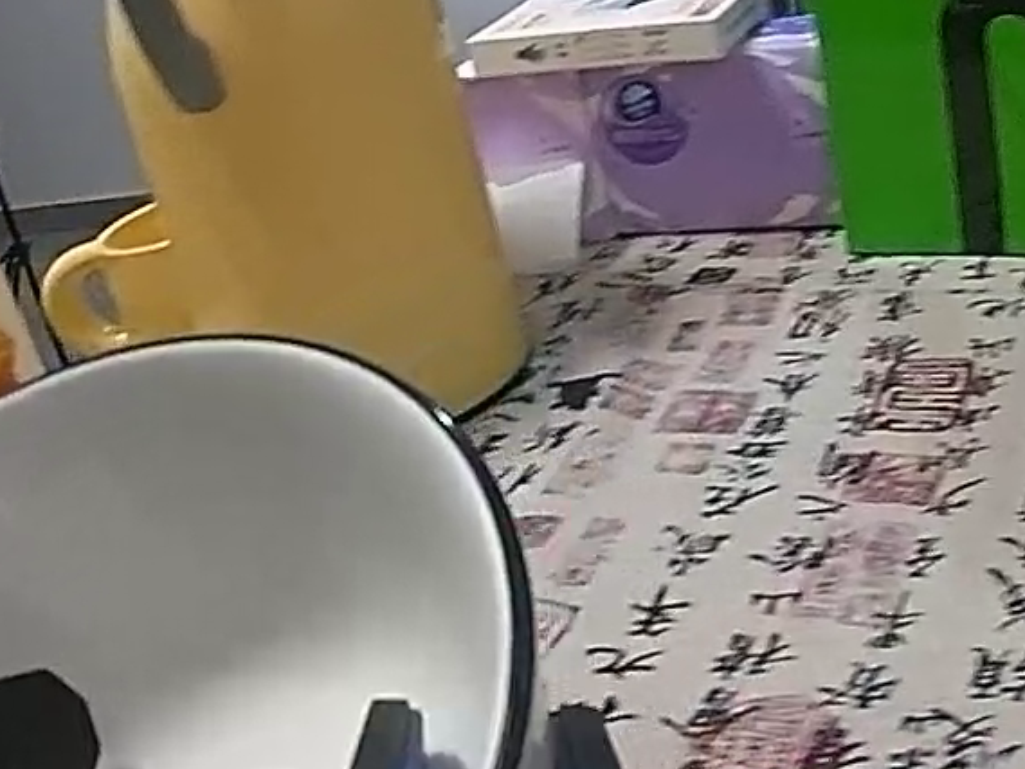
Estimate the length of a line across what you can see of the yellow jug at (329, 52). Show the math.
Real size ≈ 13.6 cm
Opposite edges: (124, 108), (440, 22)
Apparent size = √((440 - 124)² + (108 - 22)²) = 327 px
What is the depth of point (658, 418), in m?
0.543
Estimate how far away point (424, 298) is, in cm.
56.1
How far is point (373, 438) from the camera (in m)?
0.150
